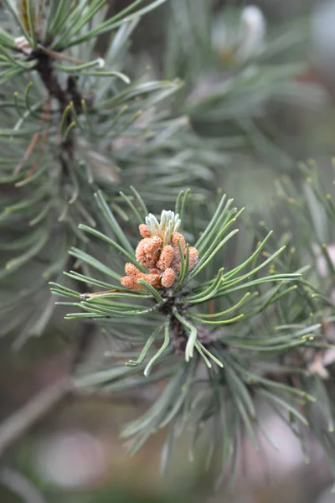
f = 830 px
Please tell me the depth of the small immature cone at (148, 251) as seen from the camera. Answer in cm. Roughly is fine. roughly 25 cm
Check whether the width of the pollen cone cluster is under 4 cm. yes
I'd like the distance from the camera to the pollen cone cluster. Answer in cm. Roughly is fine. roughly 25 cm
